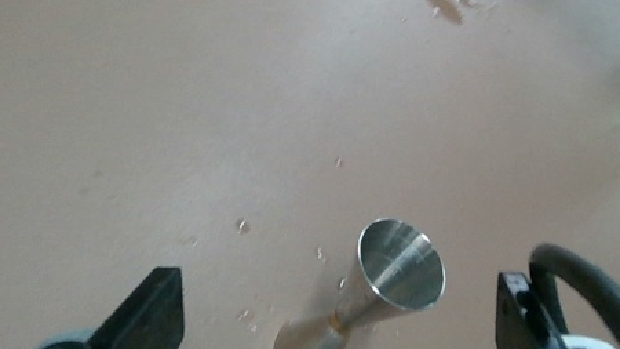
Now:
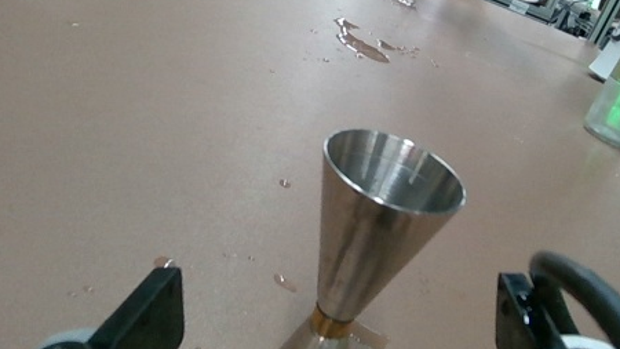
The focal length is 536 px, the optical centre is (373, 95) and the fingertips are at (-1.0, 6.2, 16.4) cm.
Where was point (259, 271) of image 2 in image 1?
[305, 239]
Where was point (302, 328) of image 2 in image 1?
[323, 318]
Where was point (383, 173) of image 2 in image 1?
[400, 252]
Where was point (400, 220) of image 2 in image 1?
[390, 307]
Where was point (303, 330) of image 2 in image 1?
[323, 319]
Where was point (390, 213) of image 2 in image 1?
[383, 302]
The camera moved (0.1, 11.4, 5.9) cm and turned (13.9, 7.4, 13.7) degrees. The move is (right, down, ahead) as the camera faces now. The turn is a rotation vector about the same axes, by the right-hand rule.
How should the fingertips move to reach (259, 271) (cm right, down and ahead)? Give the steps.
Same point in image 1: (305, 239)
Lens distortion: small
With the camera's turn undone = (305, 239) rotated by (-13.9, -7.4, -13.7) degrees = (280, 419)
Disparity in y = 419 − 271 = 148 px
Pixels from centre = 419 − 95 = 324 px
Depth = (focal length × move down − pixels from centre × move ahead) / disparity = (536 × 11.4 − 324 × 5.9) / 148 = (6110.4 − 1911.6) / 148 = 4198.8 / 148 = 28.4 cm
Right of the camera = (x − centre x) × depth / focal length = (259 − 373) × 28.4 / 536 = -6.0 cm
Down from the camera = (y − centre y) × depth / focal length = (271 − 95) × 28.4 / 536 = 9.3 cm
Offset = (right, down, depth) − fingertips = (-6.0, 9.3, 28.4) − (-1.0, 6.2, 16.4) = (-5.0, 3.1, 12.0) cm
Would closing now pinch that exact spot? no
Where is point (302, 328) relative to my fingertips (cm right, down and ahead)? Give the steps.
Same point in image 1: (323, 318)
Lens distortion: small
With the camera's turn undone = (323, 318) rotated by (-13.9, -7.4, -13.7) degrees = (321, 512)
Disparity in y = 512 − 328 = 184 px
Pixels from centre = 512 − 95 = 417 px
Depth = (focal length × move down − pixels from centre × move ahead) / disparity = (536 × 11.4 − 417 × 5.9) / 184 = (6110.4 − 2460.3) / 184 = 3650.1 / 184 = 19.8 cm
Right of the camera = (x − centre x) × depth / focal length = (302 − 373) × 19.8 / 536 = -2.6 cm
Down from the camera = (y − centre y) × depth / focal length = (328 − 95) × 19.8 / 536 = 8.6 cm
Offset = (right, down, depth) − fingertips = (-2.6, 8.6, 19.8) − (-1.0, 6.2, 16.4) = (-1.6, 2.4, 3.4) cm
Would closing now pinch that exact spot? no
